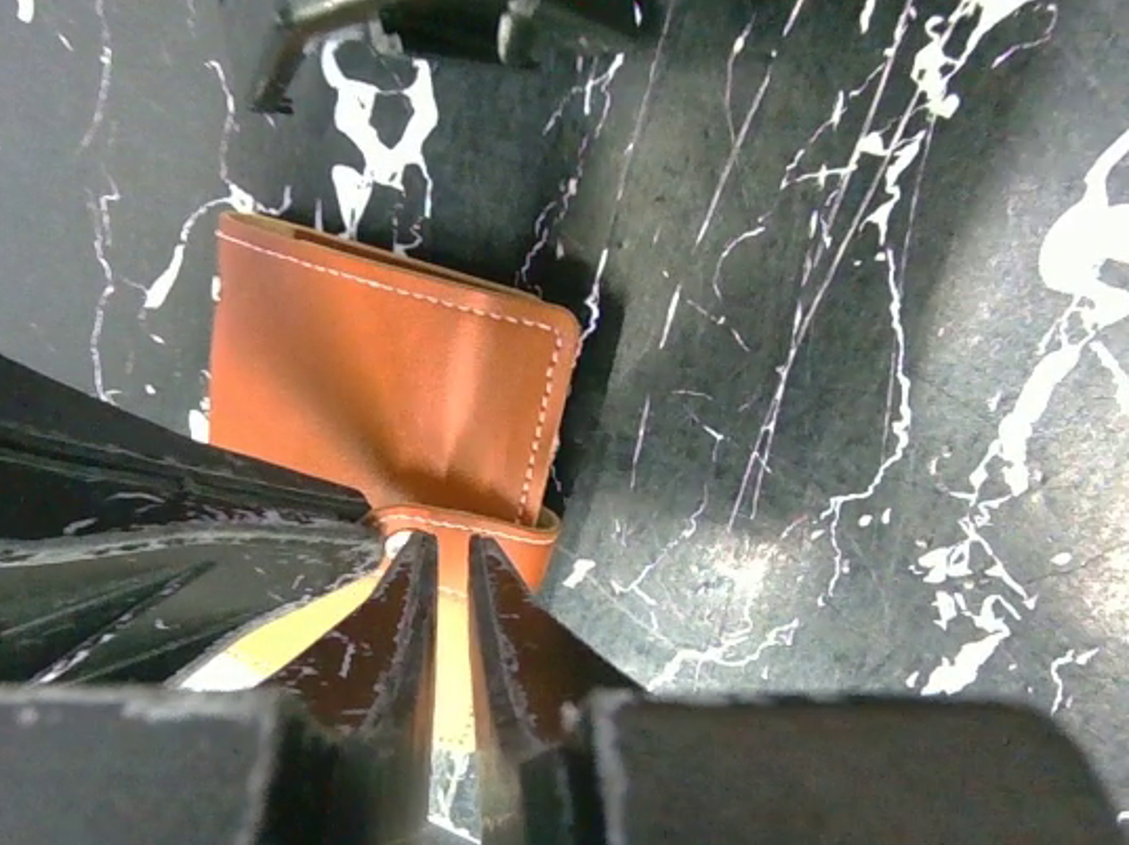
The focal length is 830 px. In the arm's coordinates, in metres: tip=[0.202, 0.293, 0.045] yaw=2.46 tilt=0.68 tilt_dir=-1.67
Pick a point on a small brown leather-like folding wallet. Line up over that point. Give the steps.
Small brown leather-like folding wallet: at (398, 379)
Spot straight below the gripper: (470, 545)
Gap right in the picture ≈ -0.016 m
Gap up in the picture ≈ 0.029 m
Picture right, in the arm's axes = (cos(yaw), sin(yaw)) = (cos(2.46), sin(2.46)) = (-0.777, 0.630)
Picture up, in the arm's axes = (-sin(yaw), cos(yaw)) = (-0.630, -0.777)
Move = gap right × picture right + gap up × picture up = -0.016 × (-0.777, 0.630) + 0.029 × (-0.630, -0.777) = (-0.006, -0.033) m
New position = tip + move = (0.202, 0.293) + (-0.006, -0.033) = (0.196, 0.260) m
Distance to move = √((-0.006)² + (-0.033)²) = 0.034 m
Lined up before moving (within 0.02 m)? 0.034 ≥ 0.02, so no
